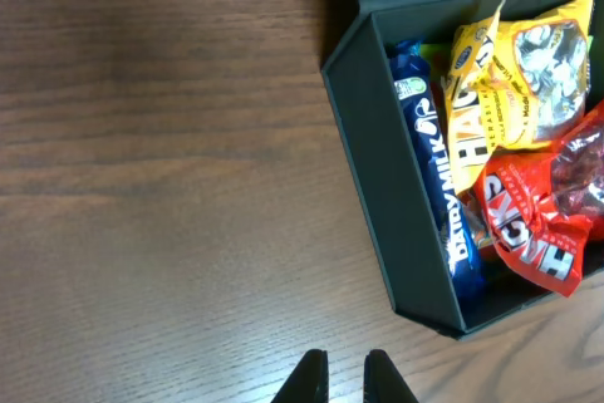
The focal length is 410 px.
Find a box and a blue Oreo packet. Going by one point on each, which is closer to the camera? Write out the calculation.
Box: at (392, 20), depth ~ 22.2 cm
Blue Oreo packet: at (408, 64), depth ~ 24.9 cm
Compare the depths: 22.2 < 24.9
Closer: box
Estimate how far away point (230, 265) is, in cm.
26.1
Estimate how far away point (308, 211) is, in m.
0.278
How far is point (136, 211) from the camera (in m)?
0.244
